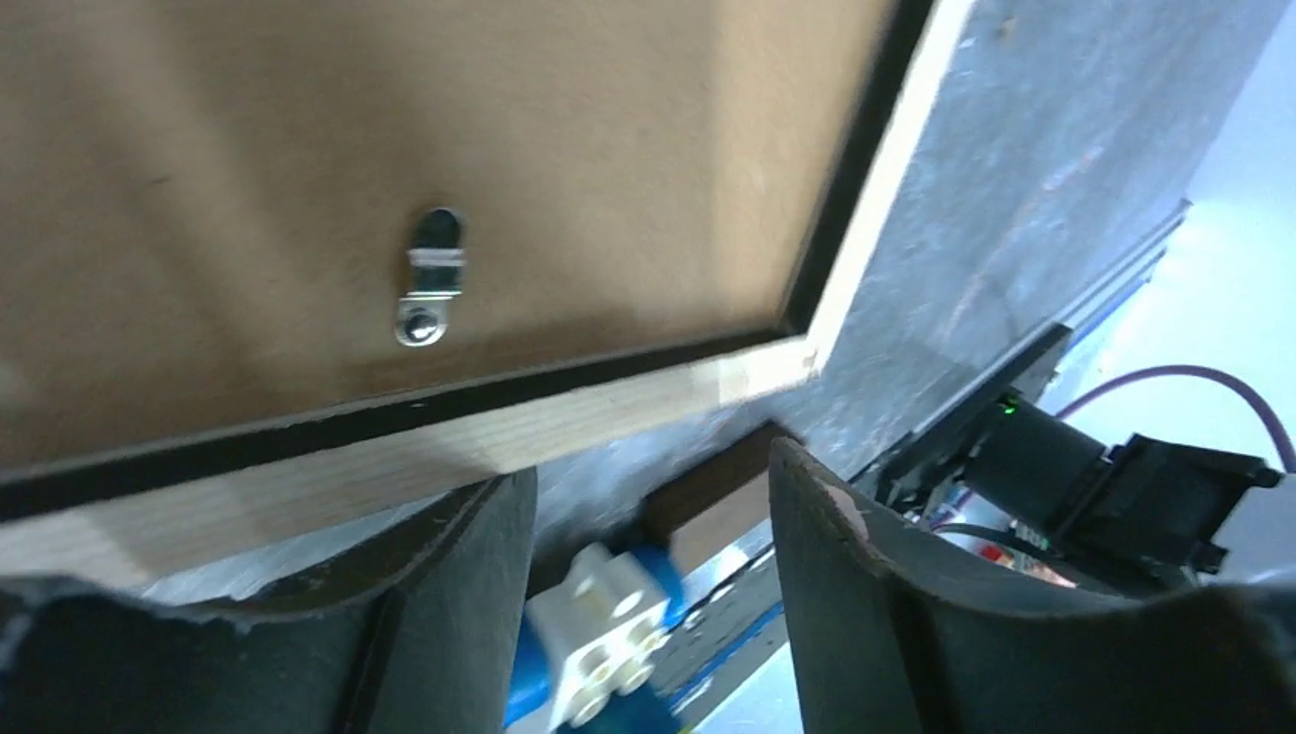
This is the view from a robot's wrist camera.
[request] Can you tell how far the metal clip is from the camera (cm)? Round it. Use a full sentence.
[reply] Seen from the camera, the metal clip lies at a depth of 11 cm.
